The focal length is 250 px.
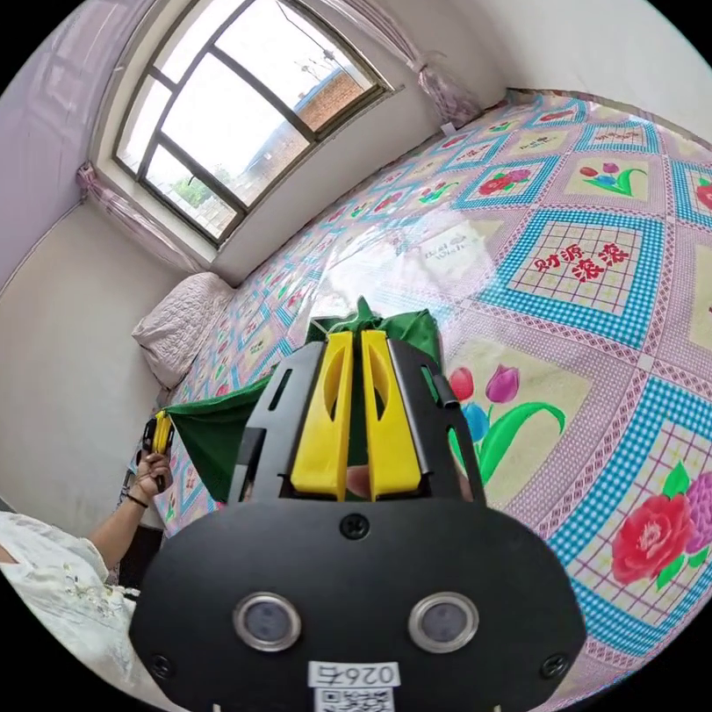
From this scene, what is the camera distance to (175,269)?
2.778 meters

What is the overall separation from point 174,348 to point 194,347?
9.36 inches

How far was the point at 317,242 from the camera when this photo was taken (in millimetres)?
1528

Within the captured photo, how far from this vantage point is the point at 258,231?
232.8cm

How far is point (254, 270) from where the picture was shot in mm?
2795

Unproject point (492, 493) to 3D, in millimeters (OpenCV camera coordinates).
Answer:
(171, 178, 259)

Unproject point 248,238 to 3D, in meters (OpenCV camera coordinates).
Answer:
(-1.199, -1.281, 2.403)

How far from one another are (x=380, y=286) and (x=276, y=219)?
6.910 ft

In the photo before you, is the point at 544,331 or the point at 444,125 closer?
the point at 544,331

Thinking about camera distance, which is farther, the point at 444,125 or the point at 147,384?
the point at 147,384

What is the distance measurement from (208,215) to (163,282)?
110.6cm

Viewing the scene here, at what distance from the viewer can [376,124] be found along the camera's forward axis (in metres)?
1.398

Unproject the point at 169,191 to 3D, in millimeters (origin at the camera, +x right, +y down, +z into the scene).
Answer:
(-2390, -2005, 2156)

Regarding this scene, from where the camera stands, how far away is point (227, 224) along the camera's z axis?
102.49 inches

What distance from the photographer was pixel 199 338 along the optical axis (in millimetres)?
2546

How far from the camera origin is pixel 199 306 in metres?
2.595

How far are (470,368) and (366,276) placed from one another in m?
0.537

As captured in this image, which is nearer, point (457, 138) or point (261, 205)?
point (457, 138)

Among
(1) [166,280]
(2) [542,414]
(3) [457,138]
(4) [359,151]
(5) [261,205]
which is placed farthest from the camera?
(1) [166,280]

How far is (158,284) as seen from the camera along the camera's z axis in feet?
8.701

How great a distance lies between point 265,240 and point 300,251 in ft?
3.481

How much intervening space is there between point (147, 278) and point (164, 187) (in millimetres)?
1214

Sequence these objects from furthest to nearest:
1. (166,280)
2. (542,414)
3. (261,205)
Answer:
(166,280), (261,205), (542,414)
